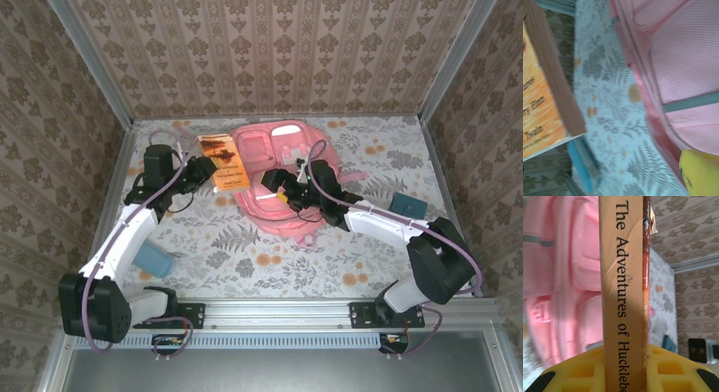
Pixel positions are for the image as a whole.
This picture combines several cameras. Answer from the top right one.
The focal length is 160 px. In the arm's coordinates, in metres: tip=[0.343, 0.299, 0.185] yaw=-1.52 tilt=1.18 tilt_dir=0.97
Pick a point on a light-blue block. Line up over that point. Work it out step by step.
Light-blue block: pixel (583, 165)
Going straight down, the gripper lands at: (704, 144)
Error right in the image ~ -0.348 m
Error up in the image ~ -0.093 m
Image right, in the arm's axes = (cos(yaw), sin(yaw)) = (cos(-1.52), sin(-1.52)) = (0.051, -0.999)
Image up, in the arm's axes = (-sin(yaw), cos(yaw)) = (0.999, 0.051)
Move = error right * image right + error up * image up = -0.348 * (0.051, -0.999) + (-0.093) * (0.999, 0.051) = (-0.111, 0.343) m
New position = tip + move = (0.343, 0.299) + (-0.111, 0.343) = (0.232, 0.642) m
Length of the move = sqrt((-0.111)**2 + 0.343**2) = 0.361 m
Lined up to begin with (within 0.02 m)? 0.361 >= 0.02, so no
